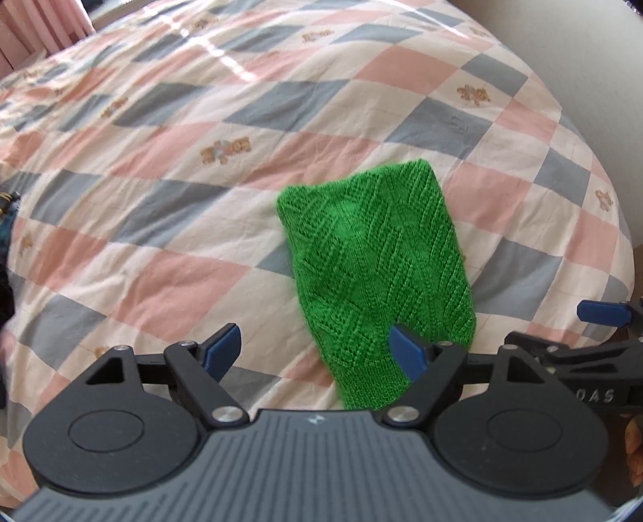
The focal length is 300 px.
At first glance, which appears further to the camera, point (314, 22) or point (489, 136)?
point (314, 22)

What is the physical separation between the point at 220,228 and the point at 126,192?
8.36 inches

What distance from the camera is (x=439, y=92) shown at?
0.471 m

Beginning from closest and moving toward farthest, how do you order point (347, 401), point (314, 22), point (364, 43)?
1. point (347, 401)
2. point (364, 43)
3. point (314, 22)

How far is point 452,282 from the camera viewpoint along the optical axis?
334 millimetres

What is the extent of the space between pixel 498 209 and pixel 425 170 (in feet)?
0.496

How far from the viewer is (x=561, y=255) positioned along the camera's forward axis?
1.249 feet

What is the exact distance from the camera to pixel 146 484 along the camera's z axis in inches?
1.43

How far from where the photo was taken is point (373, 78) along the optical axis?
466 millimetres

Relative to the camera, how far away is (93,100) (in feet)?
1.712

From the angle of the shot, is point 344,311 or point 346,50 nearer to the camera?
point 344,311

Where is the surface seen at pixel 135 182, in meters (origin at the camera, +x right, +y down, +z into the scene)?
(-0.317, -0.129, 0.442)

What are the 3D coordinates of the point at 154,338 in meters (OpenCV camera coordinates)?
(-0.216, 0.108, 0.344)

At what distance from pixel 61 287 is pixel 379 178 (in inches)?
21.22

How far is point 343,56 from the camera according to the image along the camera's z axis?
19.15 inches

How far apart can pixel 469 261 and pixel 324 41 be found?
531 mm

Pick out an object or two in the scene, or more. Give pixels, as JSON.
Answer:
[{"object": "pale wall", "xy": [594, 72]}]

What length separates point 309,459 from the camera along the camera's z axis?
0.160 ft
